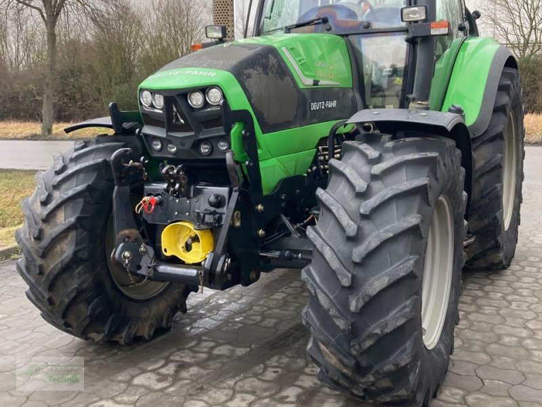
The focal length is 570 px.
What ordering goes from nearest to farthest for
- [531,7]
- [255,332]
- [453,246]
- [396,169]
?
1. [396,169]
2. [453,246]
3. [255,332]
4. [531,7]

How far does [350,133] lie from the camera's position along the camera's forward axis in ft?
12.0

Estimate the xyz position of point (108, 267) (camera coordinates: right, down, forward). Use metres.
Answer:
(-0.98, 0.38, 3.43)

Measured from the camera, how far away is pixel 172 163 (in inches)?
127

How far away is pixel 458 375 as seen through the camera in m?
3.15

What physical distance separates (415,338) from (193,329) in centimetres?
193

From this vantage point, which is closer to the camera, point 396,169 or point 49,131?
point 396,169

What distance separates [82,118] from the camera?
84.6 feet

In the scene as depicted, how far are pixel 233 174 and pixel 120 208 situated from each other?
717 mm

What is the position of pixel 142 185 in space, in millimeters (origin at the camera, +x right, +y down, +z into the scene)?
(-757, -106, 3373)

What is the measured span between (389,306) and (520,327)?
1853mm

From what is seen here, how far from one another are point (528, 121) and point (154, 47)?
42.5 ft

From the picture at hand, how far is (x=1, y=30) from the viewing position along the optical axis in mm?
21891

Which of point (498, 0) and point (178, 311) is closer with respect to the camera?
point (178, 311)

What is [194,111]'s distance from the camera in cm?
296

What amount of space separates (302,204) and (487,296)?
1870mm

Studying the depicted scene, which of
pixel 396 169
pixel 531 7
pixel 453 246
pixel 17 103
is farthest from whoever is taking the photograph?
pixel 17 103

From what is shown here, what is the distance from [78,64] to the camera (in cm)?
2508

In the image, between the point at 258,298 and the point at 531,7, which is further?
the point at 531,7

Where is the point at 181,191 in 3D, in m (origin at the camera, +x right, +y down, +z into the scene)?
(-0.48, -0.06, 3.04)

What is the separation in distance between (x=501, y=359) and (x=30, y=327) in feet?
10.5

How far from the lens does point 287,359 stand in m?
3.42

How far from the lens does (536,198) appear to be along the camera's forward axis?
8141 millimetres
